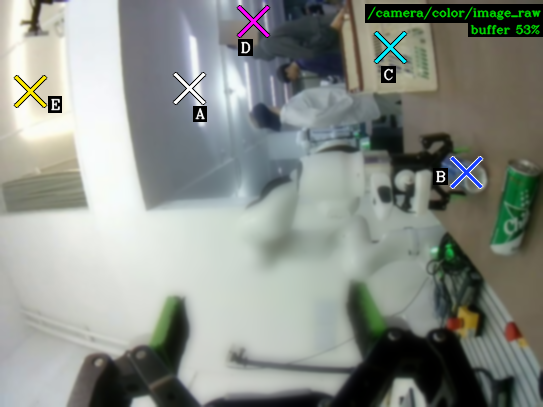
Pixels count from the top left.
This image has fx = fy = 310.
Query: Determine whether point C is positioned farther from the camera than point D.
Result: no
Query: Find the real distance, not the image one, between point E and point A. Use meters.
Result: Roughly 1.95 meters.
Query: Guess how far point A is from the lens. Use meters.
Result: It's about 3.04 meters away.
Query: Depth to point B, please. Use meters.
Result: 0.46 meters from the camera.
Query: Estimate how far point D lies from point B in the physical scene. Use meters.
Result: 2.02 meters or so.
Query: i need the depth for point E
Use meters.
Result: Depth: 2.54 meters.
